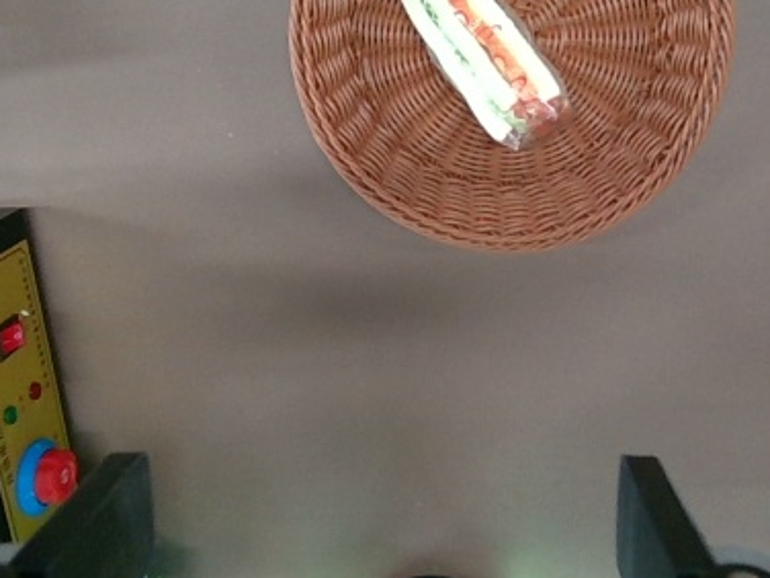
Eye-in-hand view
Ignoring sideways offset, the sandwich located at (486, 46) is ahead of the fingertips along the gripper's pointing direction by 13.4 in.
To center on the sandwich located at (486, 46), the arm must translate right.
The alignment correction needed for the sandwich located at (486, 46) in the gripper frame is 1.4 in right and 3.9 in up.
